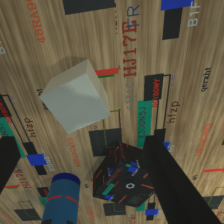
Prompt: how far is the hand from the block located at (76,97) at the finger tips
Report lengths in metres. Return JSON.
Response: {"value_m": 0.061}

